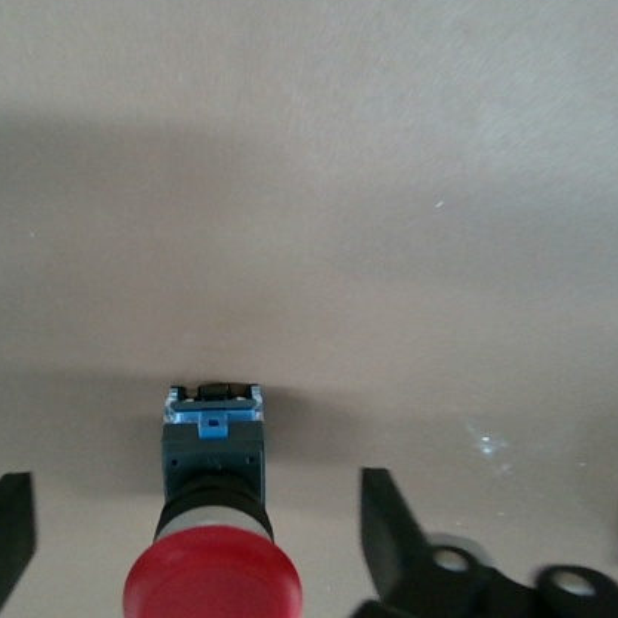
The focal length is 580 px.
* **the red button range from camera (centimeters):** 13
